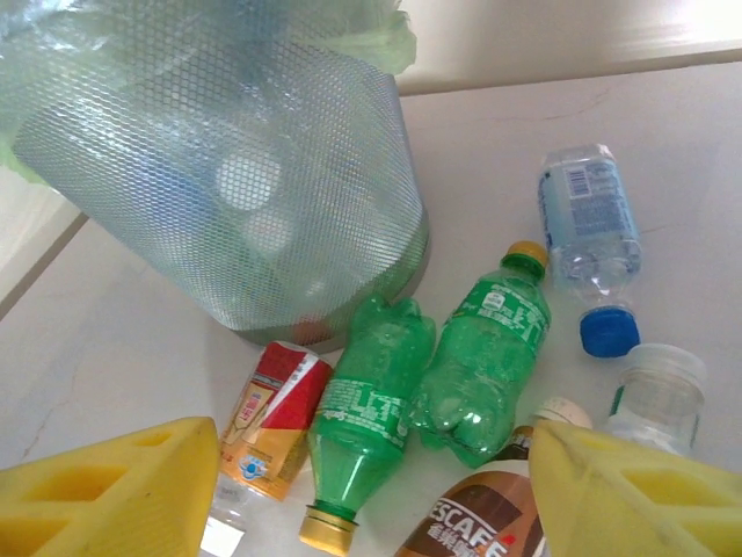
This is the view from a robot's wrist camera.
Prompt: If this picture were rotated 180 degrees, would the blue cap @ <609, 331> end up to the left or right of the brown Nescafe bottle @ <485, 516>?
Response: left

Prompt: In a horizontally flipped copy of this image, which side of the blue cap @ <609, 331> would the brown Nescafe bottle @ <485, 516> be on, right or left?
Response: right

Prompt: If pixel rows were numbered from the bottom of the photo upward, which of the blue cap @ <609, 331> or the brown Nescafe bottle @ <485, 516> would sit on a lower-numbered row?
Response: the brown Nescafe bottle

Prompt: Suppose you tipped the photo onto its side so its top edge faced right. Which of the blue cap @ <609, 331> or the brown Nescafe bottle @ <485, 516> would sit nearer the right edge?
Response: the blue cap

